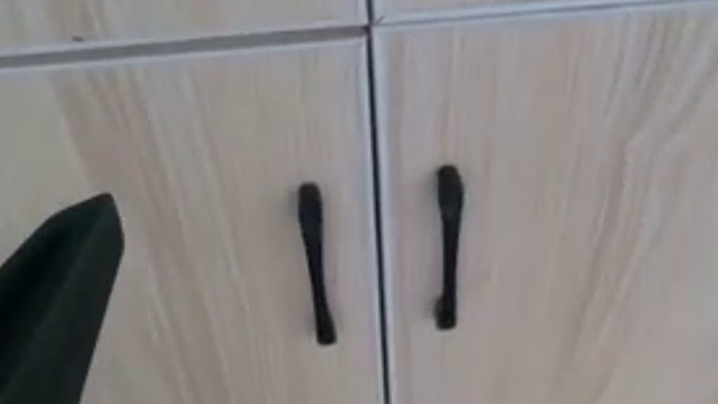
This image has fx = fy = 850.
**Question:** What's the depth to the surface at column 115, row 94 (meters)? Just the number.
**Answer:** 0.415

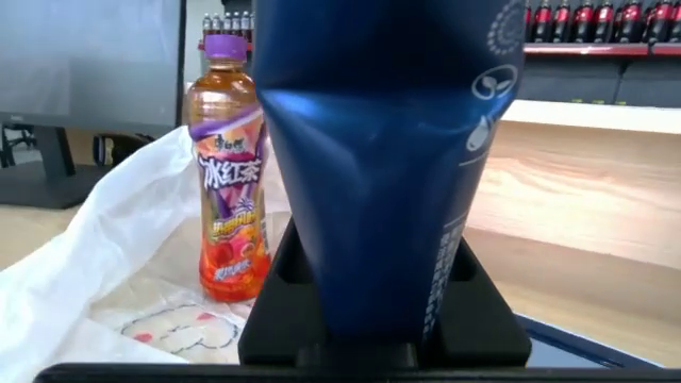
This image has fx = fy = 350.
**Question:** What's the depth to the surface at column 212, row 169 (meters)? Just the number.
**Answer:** 0.268

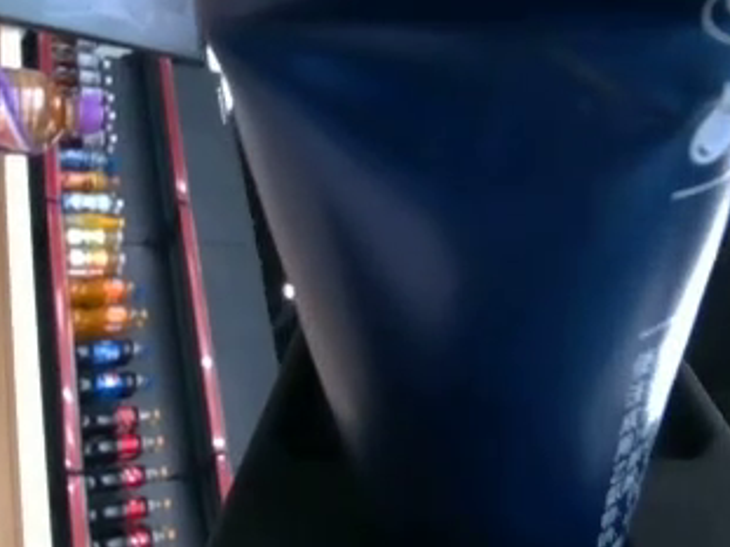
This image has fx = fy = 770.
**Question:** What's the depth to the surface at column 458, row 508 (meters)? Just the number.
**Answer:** 0.062

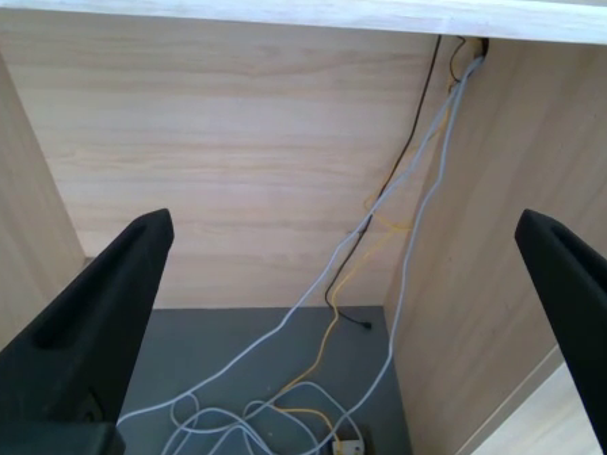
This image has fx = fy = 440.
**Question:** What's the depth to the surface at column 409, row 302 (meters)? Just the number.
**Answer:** 0.981

